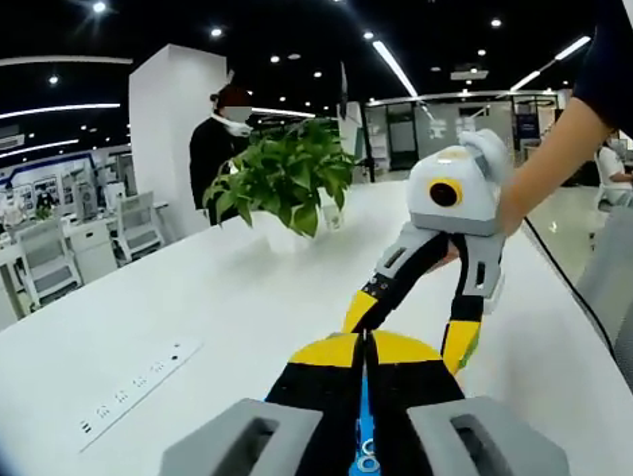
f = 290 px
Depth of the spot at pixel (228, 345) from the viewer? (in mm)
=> 404 mm
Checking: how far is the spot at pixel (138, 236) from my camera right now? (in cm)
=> 235 cm
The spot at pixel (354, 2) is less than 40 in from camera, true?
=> no
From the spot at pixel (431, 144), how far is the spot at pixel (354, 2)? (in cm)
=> 321 cm
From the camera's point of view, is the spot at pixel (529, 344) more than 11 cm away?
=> yes
